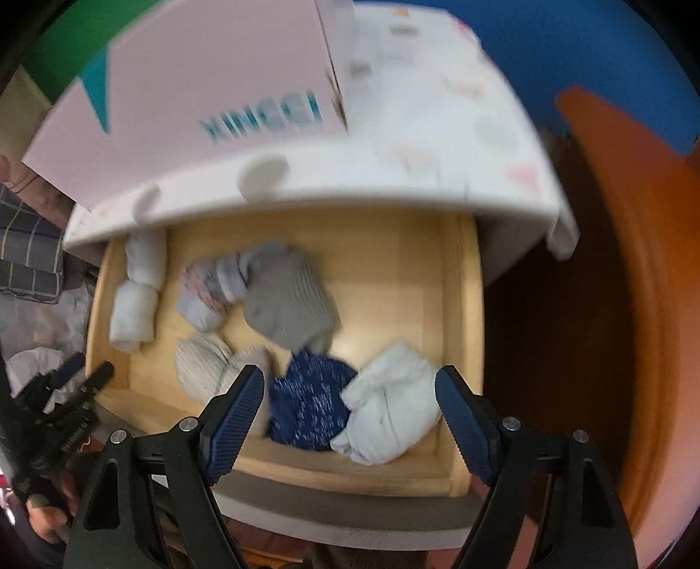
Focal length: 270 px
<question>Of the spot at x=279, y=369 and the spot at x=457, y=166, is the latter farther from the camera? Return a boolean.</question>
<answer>False</answer>
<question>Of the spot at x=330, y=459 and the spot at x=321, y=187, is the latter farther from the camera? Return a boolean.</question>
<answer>False</answer>
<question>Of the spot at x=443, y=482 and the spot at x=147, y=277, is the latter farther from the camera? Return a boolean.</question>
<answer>True</answer>
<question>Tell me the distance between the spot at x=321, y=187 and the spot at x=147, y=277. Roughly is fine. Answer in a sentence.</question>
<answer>The estimated distance from the spot at x=147, y=277 to the spot at x=321, y=187 is 27 cm.</answer>
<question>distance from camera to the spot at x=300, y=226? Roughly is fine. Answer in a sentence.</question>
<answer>The spot at x=300, y=226 appears at a camera distance of 30 cm.</answer>
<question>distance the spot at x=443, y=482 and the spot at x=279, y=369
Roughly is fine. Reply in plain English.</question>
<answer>Straight-line distance, the spot at x=443, y=482 to the spot at x=279, y=369: 19 cm.</answer>
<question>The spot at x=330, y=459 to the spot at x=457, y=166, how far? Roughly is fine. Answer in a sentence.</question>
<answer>The estimated distance from the spot at x=457, y=166 to the spot at x=330, y=459 is 24 cm.</answer>
